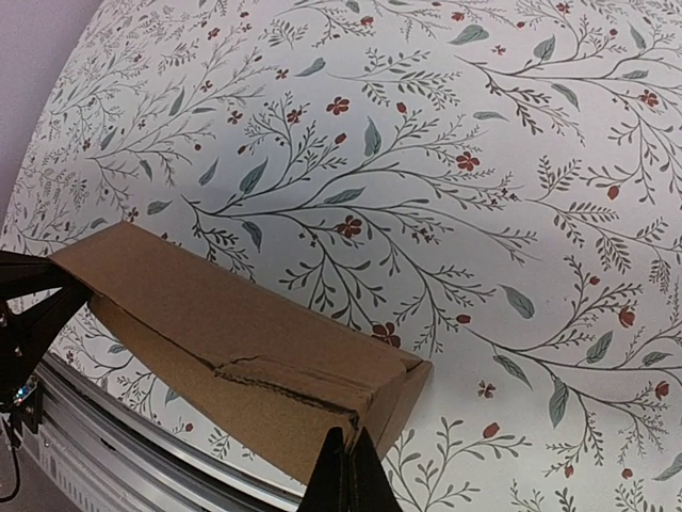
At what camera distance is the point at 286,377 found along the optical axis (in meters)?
0.111

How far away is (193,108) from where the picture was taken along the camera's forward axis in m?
0.307

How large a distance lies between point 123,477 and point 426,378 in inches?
11.58

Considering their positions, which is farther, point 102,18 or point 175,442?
point 102,18

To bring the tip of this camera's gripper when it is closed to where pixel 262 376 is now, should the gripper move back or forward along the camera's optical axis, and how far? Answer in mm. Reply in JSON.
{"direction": "forward", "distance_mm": 18}

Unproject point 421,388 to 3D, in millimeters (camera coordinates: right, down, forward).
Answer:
(46, 78, 198)

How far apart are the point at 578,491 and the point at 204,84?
1.461ft

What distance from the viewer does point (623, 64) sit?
19.7cm

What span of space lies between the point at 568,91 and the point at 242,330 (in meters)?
0.259

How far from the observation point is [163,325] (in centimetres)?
12.6

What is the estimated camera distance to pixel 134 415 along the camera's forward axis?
264mm

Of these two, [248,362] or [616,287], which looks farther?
[616,287]

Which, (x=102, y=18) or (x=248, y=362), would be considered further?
(x=102, y=18)

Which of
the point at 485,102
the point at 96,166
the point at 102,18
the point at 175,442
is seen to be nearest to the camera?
the point at 485,102

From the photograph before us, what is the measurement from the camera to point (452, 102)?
0.763 feet

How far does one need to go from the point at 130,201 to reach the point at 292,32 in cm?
22.1

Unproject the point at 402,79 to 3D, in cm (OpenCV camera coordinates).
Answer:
(4.4, -13.0, 24.7)

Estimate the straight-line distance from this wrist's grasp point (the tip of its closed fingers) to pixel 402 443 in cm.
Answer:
12.8

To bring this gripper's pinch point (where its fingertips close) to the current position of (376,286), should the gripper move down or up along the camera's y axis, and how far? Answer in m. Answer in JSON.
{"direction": "up", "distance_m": 0.033}

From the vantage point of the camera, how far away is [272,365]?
0.116 metres

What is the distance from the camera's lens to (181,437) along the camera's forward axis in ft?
0.801

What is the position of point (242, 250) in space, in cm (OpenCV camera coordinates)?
(-7.3, -0.3, 25.7)

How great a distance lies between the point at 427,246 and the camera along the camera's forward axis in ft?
0.719

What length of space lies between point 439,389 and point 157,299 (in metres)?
0.161

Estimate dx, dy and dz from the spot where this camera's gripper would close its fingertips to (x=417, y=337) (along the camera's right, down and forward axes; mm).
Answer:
(43, -3, 117)

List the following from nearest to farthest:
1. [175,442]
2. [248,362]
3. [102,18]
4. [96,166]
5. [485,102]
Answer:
[248,362]
[485,102]
[175,442]
[96,166]
[102,18]

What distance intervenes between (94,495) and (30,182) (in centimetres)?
44.2
